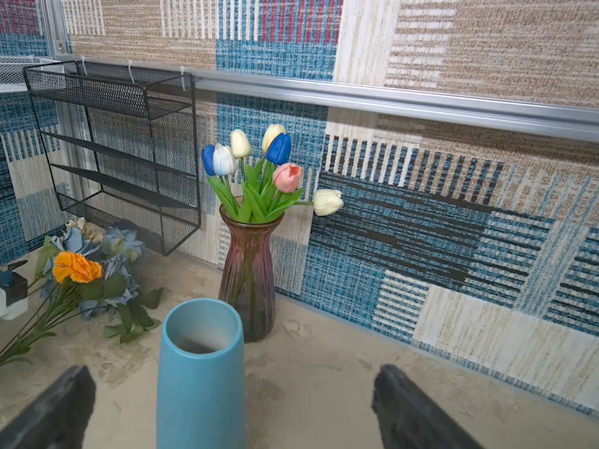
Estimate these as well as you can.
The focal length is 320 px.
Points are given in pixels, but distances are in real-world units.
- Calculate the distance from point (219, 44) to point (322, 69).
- Close to 19.1 centimeters.
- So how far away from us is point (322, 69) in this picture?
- Depth: 51.1 centimeters.
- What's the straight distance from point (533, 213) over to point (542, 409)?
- approx 27.0 centimeters
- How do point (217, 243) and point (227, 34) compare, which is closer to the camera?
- point (227, 34)
